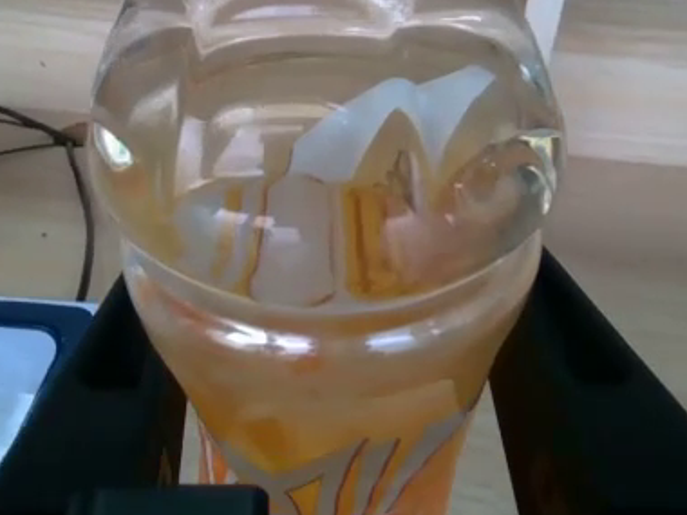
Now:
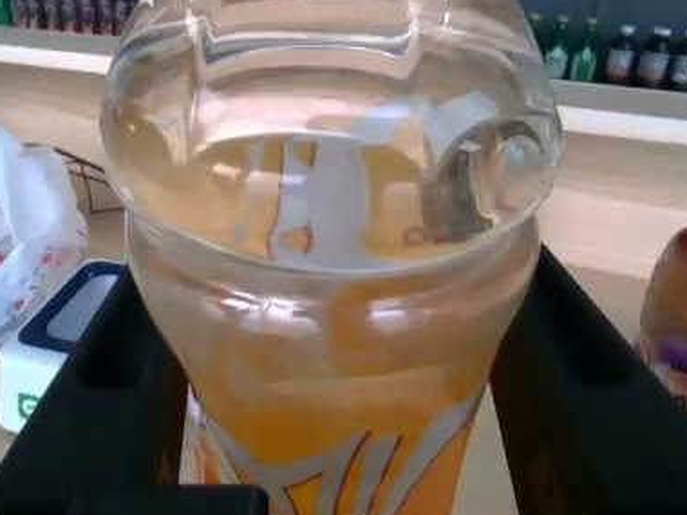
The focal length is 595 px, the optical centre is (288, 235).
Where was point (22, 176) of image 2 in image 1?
out of view
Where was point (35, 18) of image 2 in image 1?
out of view
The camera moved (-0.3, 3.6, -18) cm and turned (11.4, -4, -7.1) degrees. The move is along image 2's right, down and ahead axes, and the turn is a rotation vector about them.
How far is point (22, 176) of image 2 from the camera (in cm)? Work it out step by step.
In image 1: out of view, so can't triangulate
Estimated depth ≈ 51.9 cm
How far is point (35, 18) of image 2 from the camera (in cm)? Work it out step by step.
In image 1: out of view, so can't triangulate
Estimated depth ≈ 201.1 cm
